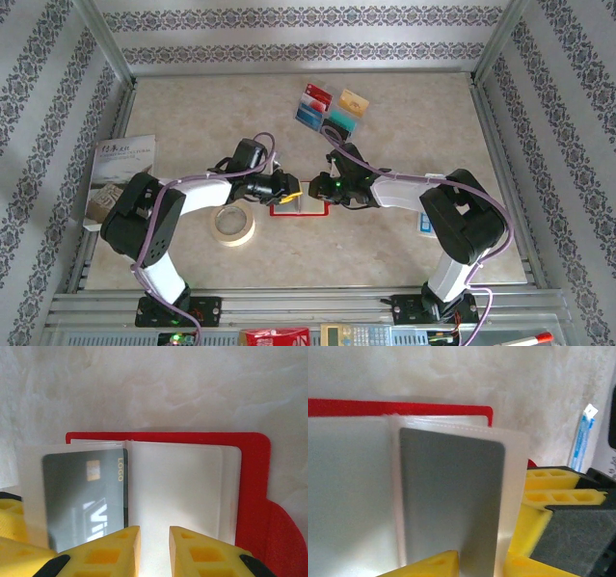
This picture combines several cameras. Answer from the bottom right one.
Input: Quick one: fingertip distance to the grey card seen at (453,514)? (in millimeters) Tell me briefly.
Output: The distance from the fingertips to the grey card seen at (453,514) is 25 millimeters.
